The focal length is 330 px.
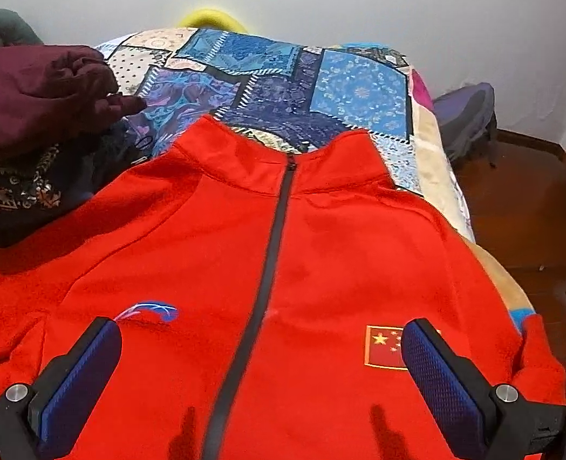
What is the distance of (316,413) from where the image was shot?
172 mm

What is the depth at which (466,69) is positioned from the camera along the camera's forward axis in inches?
48.91

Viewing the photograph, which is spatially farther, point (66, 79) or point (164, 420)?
point (66, 79)

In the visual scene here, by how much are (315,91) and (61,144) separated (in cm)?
45.2

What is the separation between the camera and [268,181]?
1.052ft

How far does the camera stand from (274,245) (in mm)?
279

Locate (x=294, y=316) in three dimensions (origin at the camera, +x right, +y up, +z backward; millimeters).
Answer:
(9, -62, -233)

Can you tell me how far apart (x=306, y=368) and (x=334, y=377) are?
19mm

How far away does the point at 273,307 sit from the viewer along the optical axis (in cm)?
24.0

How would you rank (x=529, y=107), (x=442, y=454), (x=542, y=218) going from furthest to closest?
(x=529, y=107), (x=542, y=218), (x=442, y=454)

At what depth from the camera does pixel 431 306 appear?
0.755ft

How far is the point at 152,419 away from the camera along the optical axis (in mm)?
171

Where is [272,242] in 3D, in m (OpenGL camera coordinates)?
(-0.009, -0.011, -0.280)

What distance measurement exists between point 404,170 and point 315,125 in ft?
0.527

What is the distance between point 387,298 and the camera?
238 mm

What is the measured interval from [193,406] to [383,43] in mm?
1441

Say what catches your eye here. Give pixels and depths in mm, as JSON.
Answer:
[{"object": "red zip jacket", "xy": [296, 281], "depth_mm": 253}]

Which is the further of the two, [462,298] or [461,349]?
[462,298]
